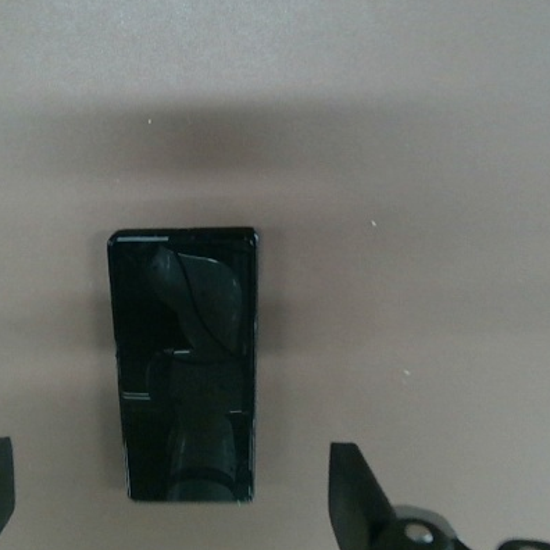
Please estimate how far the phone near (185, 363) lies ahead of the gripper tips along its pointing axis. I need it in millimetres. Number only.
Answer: 106
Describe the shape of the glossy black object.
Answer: It is a rectangle with slightly rounded corners.
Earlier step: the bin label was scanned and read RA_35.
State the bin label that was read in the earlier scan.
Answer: The bin label read RA_35.
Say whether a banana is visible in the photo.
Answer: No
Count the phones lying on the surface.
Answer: One phone
